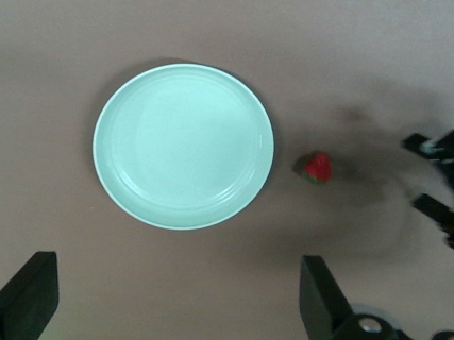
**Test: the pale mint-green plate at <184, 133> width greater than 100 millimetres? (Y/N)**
Y

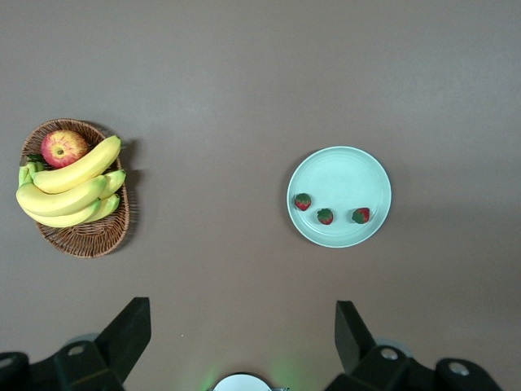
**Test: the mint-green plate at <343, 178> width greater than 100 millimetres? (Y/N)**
Y

